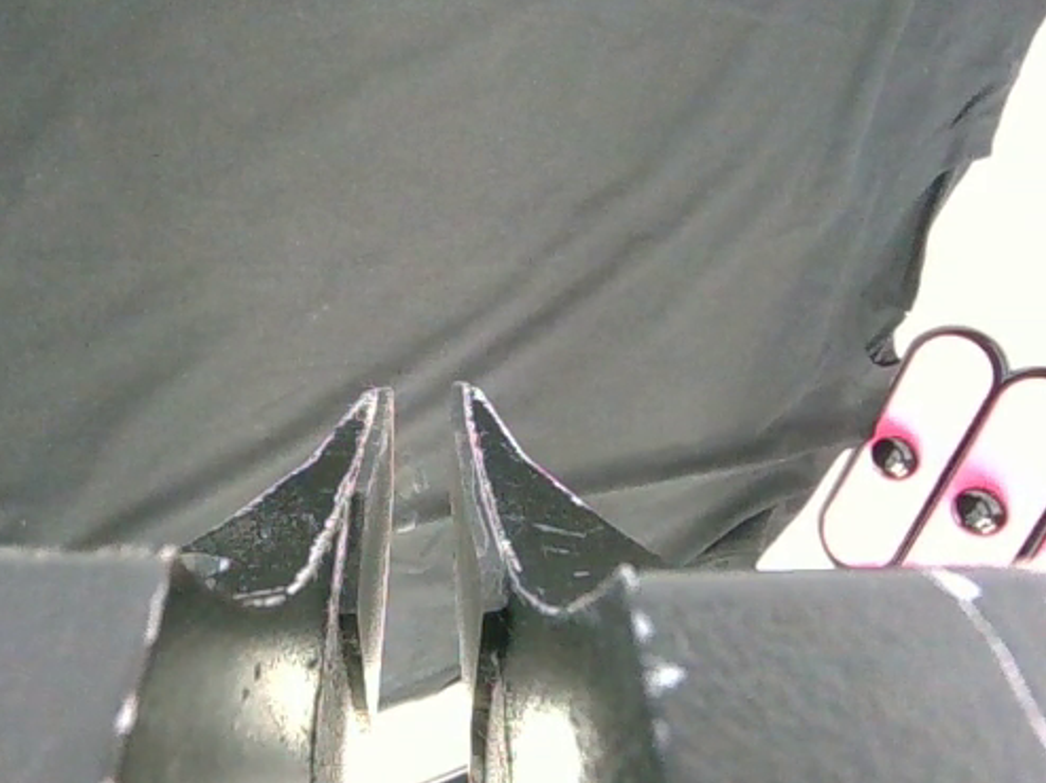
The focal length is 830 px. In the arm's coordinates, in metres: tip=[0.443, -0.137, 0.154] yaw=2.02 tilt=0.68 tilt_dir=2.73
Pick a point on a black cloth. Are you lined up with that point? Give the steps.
Black cloth: at (176, 119)
Spot straight below the gripper: (188, 195)
Offset right in the image ≈ -0.001 m
Offset up in the image ≈ 0.024 m
Image right, in the arm's axes = (cos(yaw), sin(yaw)) = (cos(2.02), sin(2.02)) = (-0.434, 0.901)
Image up, in the arm's axes = (-sin(yaw), cos(yaw)) = (-0.901, -0.434)
Move = offset right × image right + offset up × image up = -0.001 × (-0.434, 0.901) + 0.024 × (-0.901, -0.434) = (-0.021, -0.011) m
Goal = tip + move = (0.443, -0.137) + (-0.021, -0.011) = (0.422, -0.148) m
Distance to move = √((-0.021)² + (-0.011)²) = 0.024 m
Lined up (within 0.02 m)? 0.024 ≥ 0.02, so no
